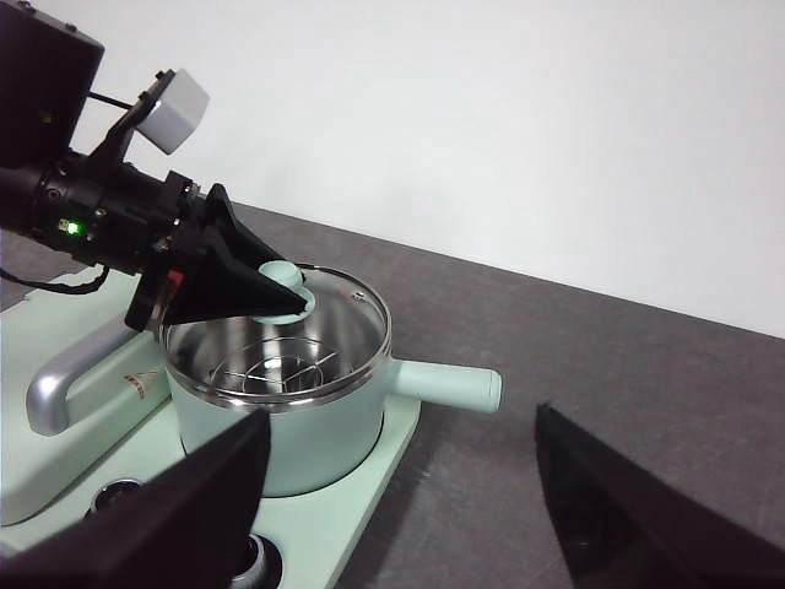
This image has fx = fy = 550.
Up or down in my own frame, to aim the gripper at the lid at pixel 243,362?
down
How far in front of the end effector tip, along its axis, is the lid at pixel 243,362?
10.9 inches
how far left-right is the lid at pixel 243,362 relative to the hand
left: 4.9 inches
